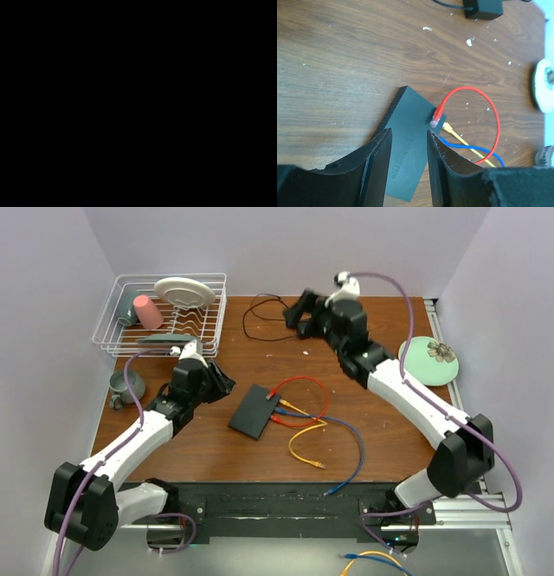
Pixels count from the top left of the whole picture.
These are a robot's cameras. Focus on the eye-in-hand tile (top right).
Question: Which one is closer to the fingertips here, the yellow plug @ (449,127) or the small black adapter @ (483,7)?
Answer: yellow plug

Question: Tell me the distance from the viewpoint to the red plug @ (438,115). (Unit: mm) A rough figure will do. Leave out the unit.
Answer: 285

Question: Fingertips to the box @ (409,130), what's the distance? (Unit: mm) A rough figure will do. Leave out the unit.
Answer: 121

Question: I need to line up with the red plug @ (438,115). How far sideways? (Unit: mm) A rough figure will do. Leave out the unit. Count right as positive.
Answer: 42

